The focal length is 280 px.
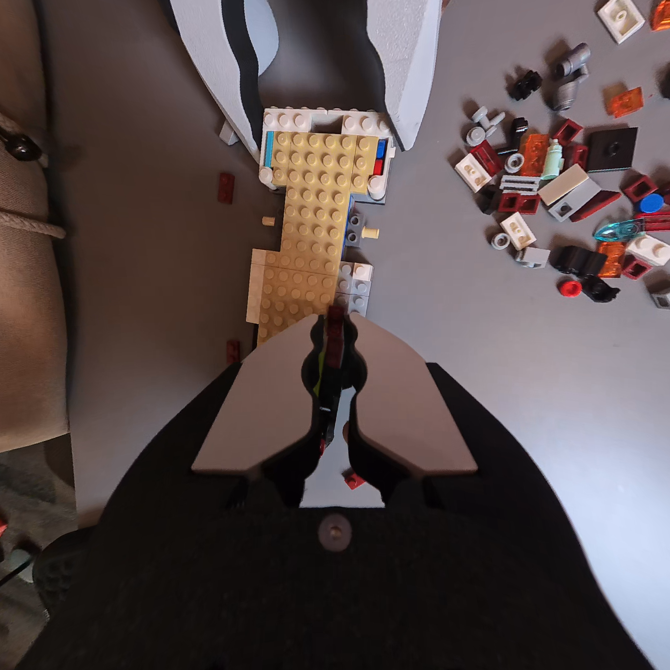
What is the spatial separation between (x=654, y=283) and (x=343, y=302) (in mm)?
143

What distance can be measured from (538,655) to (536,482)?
0.101ft

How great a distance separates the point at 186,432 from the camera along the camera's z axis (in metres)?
0.07

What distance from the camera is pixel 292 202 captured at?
0.14m

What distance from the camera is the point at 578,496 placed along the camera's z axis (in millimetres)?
151

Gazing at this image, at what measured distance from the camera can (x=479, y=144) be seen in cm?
13.3

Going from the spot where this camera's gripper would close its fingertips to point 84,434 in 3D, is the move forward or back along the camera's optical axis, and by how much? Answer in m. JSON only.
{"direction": "forward", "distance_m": 0.087}

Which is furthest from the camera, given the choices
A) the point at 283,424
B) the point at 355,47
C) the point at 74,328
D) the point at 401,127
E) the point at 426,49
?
the point at 74,328

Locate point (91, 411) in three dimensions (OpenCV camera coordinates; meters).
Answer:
(-0.194, 0.061, 0.224)

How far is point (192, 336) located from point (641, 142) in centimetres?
25.4

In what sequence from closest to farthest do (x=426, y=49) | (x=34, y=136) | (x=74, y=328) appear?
1. (x=426, y=49)
2. (x=34, y=136)
3. (x=74, y=328)

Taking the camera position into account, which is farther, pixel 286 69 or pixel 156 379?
pixel 156 379

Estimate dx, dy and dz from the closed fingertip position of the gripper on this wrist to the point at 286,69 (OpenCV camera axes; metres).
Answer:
(-0.025, -0.133, 0.005)

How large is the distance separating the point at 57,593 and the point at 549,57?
49.1 centimetres

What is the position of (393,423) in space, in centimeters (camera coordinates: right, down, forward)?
(1.5, 2.3, 7.4)

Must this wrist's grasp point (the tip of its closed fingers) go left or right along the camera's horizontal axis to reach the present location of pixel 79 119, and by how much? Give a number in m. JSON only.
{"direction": "left", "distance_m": 0.166}

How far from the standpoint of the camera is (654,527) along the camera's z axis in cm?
14.5

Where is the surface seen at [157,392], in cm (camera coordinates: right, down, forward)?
(-13.1, 4.2, 20.6)

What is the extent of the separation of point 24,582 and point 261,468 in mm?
2763

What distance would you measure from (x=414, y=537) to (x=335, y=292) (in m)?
0.12

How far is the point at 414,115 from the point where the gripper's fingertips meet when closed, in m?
0.09

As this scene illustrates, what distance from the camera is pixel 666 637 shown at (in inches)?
5.99

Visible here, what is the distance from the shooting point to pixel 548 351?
143 millimetres

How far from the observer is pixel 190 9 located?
0.348ft

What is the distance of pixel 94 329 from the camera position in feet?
0.69

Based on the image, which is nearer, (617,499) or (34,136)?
(617,499)

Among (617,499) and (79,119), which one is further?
(79,119)
